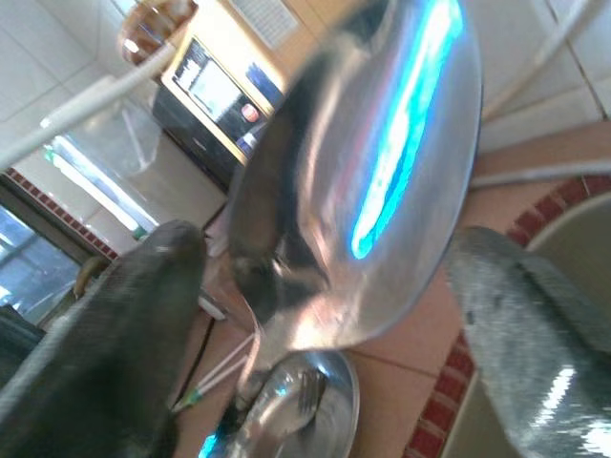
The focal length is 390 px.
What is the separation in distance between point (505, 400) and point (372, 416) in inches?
9.02

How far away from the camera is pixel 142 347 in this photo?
0.066 m

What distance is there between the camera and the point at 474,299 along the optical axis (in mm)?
83

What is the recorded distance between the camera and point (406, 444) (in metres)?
0.243

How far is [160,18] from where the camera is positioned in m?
0.436

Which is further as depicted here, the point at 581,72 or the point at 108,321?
the point at 581,72

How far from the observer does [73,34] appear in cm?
83.2

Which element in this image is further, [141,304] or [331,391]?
[331,391]

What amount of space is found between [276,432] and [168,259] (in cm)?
30.4

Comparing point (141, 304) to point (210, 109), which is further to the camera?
point (210, 109)

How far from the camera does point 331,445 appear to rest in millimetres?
282

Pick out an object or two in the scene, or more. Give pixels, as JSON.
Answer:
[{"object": "metal spoon", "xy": [363, 181]}]

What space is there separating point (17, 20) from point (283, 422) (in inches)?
38.19

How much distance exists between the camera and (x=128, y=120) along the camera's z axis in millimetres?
479

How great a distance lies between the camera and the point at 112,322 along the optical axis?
6.1 centimetres

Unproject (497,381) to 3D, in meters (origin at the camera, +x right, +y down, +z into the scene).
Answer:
(0.039, 0.032, 0.075)

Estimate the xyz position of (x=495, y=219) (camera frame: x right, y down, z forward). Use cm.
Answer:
(17.3, -0.3, 33.9)

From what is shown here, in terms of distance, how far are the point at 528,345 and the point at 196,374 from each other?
0.571 m
